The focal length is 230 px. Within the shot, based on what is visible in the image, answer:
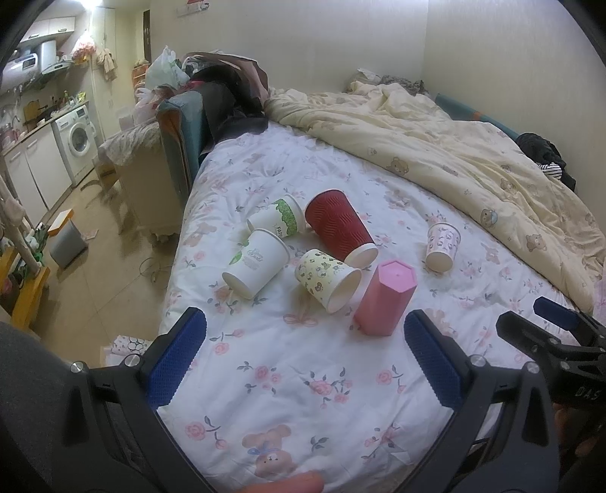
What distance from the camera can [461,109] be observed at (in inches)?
40.35

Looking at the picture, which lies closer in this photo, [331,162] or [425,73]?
[331,162]

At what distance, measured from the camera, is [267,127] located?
857 millimetres

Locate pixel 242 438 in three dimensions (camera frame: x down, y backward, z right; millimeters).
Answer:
(196, -168, -62)

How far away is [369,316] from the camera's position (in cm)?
27.6

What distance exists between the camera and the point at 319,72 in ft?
4.25

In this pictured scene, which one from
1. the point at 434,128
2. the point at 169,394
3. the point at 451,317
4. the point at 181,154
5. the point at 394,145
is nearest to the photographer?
the point at 169,394

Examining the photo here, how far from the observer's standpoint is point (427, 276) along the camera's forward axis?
36.6 cm

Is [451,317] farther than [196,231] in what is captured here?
No

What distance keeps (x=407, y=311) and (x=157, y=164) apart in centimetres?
83.8

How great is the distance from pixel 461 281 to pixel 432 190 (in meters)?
0.28

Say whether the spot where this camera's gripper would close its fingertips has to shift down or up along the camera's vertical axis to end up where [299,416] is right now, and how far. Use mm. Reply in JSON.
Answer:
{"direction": "down", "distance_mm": 152}

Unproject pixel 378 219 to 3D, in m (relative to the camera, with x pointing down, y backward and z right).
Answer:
(-0.052, -0.478, 0.157)

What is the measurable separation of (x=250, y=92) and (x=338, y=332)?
47.42 inches

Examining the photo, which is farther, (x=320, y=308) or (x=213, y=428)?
(x=320, y=308)

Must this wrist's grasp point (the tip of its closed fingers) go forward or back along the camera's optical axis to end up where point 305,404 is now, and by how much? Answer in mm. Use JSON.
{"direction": "forward", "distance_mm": 82}

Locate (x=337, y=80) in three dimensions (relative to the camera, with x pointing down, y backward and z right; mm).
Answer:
(-1148, -1343, 231)

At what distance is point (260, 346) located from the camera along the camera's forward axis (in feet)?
0.86

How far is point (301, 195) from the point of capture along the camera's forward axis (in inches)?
20.04

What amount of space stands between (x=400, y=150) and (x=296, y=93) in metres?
0.75

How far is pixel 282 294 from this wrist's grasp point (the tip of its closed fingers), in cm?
19.8

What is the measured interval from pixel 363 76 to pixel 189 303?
1.72 m

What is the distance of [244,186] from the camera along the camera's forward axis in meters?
0.52

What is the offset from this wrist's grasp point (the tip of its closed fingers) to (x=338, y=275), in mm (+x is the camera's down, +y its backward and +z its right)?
(3, -147, 41)

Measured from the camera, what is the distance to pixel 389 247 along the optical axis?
0.41 metres

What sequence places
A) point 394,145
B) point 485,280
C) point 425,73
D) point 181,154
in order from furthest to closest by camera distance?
point 425,73
point 394,145
point 181,154
point 485,280

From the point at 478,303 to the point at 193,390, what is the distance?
1.462 ft
